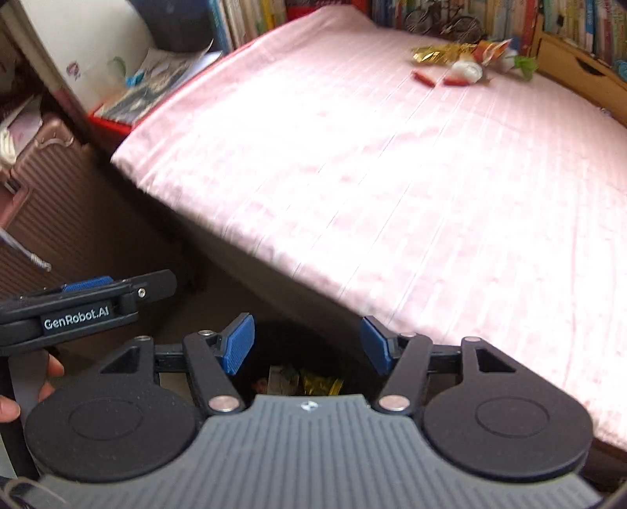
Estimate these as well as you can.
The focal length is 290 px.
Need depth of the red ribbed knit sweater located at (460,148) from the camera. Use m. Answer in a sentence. The camera can't see the red ribbed knit sweater from here.
Find any wrappers. Give the pixel, then the depth in m. (446,53), 0.365 m
Locate any bin and estimate the distance from the camera (m). (298,352), 0.532 m
